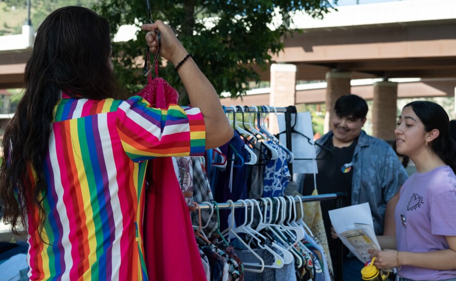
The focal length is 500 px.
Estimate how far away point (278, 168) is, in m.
3.12
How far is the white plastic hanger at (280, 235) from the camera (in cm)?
276.8
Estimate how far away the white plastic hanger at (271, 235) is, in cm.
267.0
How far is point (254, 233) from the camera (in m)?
2.67
